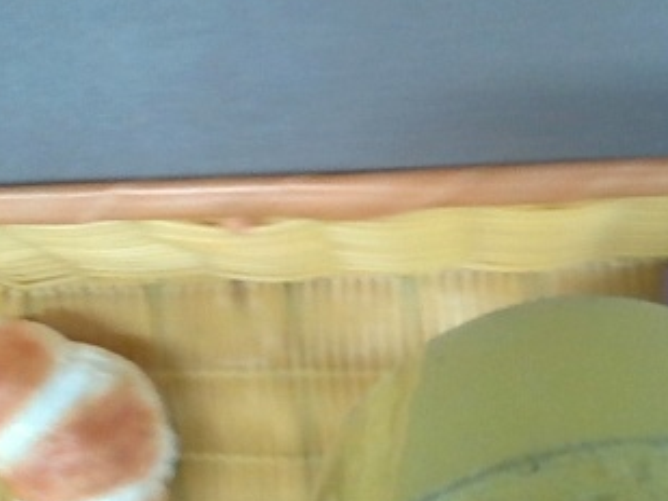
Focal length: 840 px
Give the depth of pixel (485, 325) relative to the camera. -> 14.7 cm
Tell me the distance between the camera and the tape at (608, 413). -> 10.7 cm
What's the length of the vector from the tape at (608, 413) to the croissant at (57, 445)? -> 19.7 cm
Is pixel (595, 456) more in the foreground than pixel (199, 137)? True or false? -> true
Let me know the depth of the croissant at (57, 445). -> 25.8 cm
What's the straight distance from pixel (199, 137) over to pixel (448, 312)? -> 10.3 cm
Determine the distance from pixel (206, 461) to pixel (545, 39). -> 18.9 cm
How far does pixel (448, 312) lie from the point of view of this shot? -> 28.8 cm
